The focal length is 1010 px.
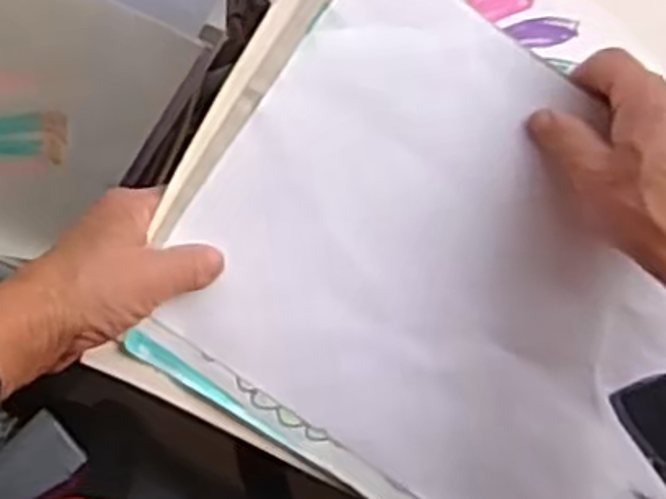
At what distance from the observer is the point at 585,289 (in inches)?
22.92

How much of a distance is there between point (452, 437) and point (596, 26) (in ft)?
0.773

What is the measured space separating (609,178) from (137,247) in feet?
0.747

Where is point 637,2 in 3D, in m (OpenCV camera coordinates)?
(0.164, -0.137, 0.588)

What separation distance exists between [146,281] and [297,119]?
120mm

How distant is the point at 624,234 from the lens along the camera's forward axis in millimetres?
508

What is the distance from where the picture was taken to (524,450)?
0.588 meters

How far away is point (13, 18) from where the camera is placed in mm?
577

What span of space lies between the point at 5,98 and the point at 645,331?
391 mm

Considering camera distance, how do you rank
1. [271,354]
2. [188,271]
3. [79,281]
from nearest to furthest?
[79,281], [188,271], [271,354]

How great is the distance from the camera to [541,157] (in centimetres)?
56.1

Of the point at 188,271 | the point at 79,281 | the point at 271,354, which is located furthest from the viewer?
the point at 271,354

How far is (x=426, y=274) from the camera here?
0.562m

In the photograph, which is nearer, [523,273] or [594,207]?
[594,207]

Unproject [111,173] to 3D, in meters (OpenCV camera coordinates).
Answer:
(-0.143, -0.049, 0.642)

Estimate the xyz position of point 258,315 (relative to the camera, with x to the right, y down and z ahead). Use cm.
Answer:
(-4.0, 3.4, 53.2)

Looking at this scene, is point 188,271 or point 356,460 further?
point 356,460

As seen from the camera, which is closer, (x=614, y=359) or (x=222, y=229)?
(x=222, y=229)

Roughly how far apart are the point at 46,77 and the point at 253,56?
17.5cm

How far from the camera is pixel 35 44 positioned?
1.933ft

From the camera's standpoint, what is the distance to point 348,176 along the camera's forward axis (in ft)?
1.757

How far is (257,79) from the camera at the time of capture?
502 millimetres

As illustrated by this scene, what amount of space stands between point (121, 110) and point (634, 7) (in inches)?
11.79
